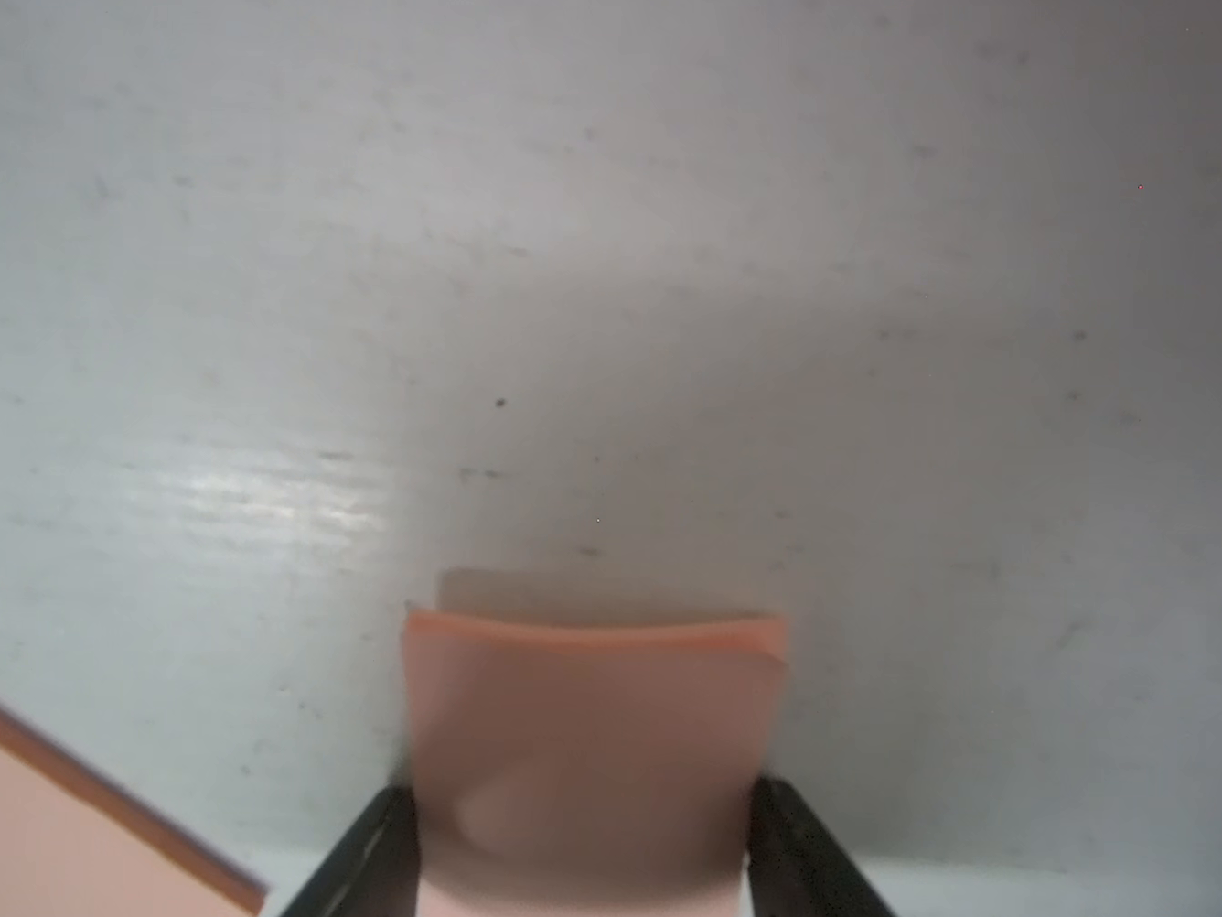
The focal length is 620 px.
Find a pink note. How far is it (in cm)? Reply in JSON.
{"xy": [590, 739], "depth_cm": 8.0}
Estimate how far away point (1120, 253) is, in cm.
6.0
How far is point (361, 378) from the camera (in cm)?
6.3
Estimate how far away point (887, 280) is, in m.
0.060
